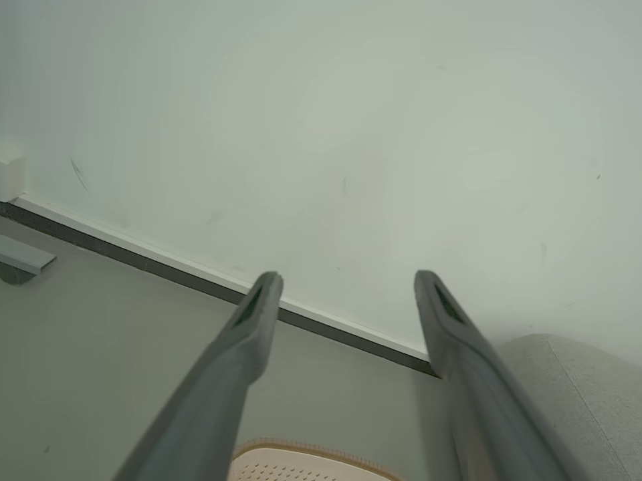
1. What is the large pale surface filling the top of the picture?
It is a plain white wall with a few small scuff marks.
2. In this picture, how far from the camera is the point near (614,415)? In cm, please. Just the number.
43.5
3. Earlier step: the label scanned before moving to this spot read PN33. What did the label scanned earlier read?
It read PN33.
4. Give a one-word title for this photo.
Corner
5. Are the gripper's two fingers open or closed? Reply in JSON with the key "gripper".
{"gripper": "open"}
